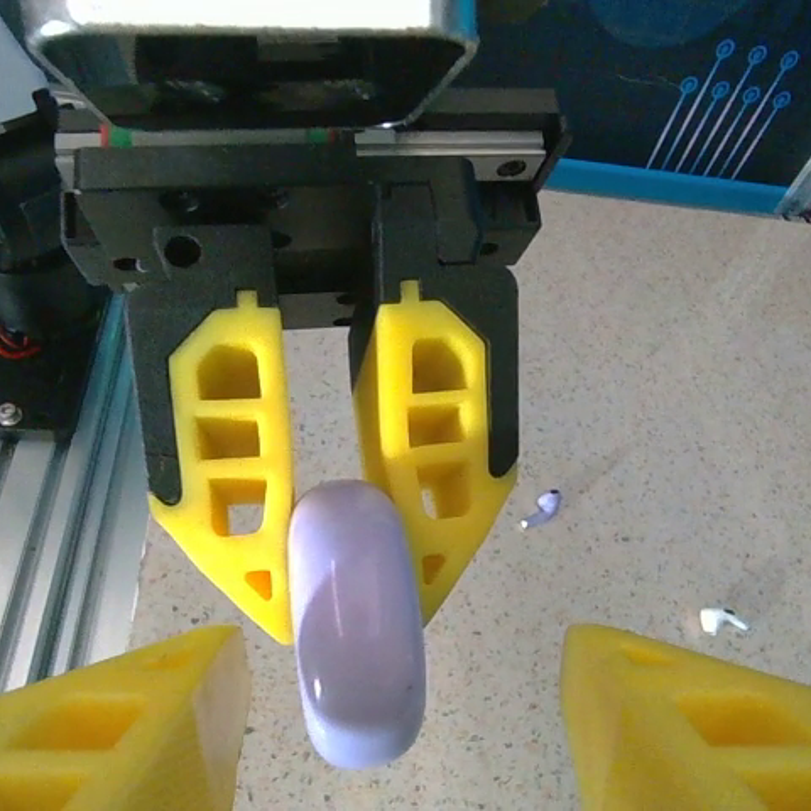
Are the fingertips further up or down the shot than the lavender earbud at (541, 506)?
down
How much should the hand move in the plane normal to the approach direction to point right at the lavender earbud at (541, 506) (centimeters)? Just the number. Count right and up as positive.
9, -17
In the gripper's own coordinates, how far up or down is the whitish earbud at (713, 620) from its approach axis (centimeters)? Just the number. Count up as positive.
-21
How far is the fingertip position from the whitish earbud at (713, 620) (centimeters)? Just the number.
36
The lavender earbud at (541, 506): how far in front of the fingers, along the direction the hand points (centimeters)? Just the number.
29
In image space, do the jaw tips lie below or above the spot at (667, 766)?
above
